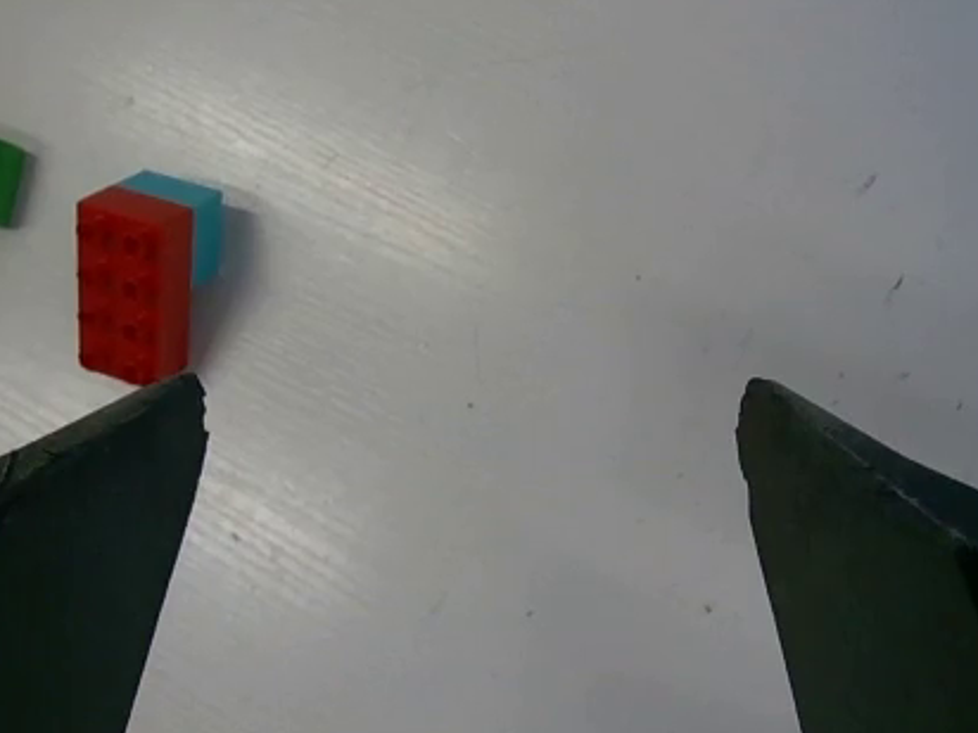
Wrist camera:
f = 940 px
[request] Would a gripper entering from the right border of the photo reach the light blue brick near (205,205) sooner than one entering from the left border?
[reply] No.
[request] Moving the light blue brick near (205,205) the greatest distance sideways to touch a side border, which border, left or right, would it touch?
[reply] Right.
